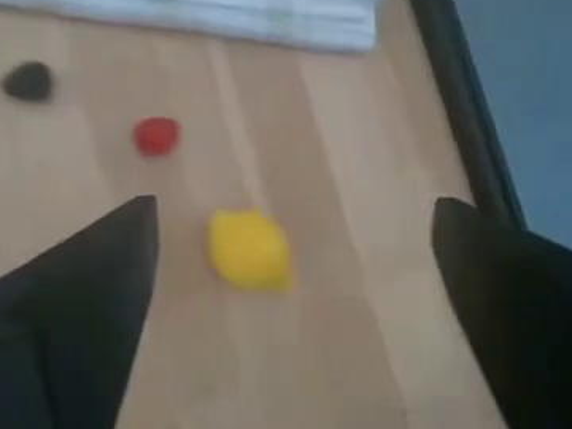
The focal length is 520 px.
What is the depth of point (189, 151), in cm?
32.1
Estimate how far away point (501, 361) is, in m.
0.083
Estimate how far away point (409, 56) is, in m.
0.365
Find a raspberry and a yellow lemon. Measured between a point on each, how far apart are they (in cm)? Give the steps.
Raspberry: at (156, 135), depth ~ 30.1 cm
Yellow lemon: at (248, 248), depth ~ 29.0 cm
Offset in the image plane ~ 8.3 cm
Depth offset = 30.1 - 29.0 = 1.1 cm
Straight-line distance = sqrt(offset in the image plane**2 + depth offset**2) = sqrt(8.3**2 + 1.1**2) = 8.4 cm
